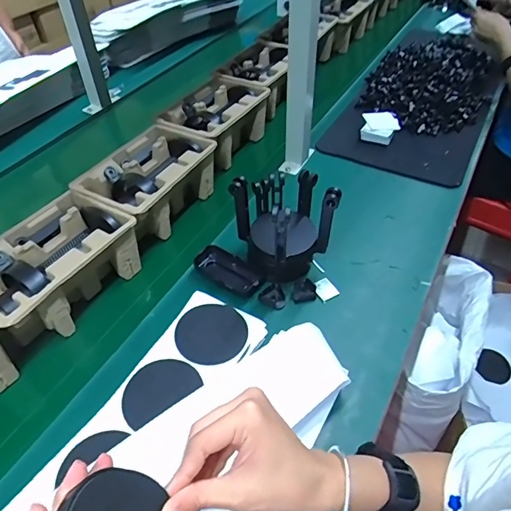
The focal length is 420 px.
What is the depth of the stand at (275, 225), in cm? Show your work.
Endpoints: (229, 192), (341, 192)
Physical size ≈ 16.7 cm
Size in pixels = 341 − 229 = 112 px
Depth = focal length × physical size / size in pixels = 420 × 16.7 / 112 = 62.6 cm
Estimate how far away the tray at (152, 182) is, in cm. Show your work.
Endpoints: (216, 144), (136, 227)
Physical size ≈ 20.4 cm
Size in pixels = √((216 − 136)² + (227 − 144)²) = 115 px
Depth = focal length × physical size / size in pixels = 420 × 20.4 / 115 = 74.5 cm
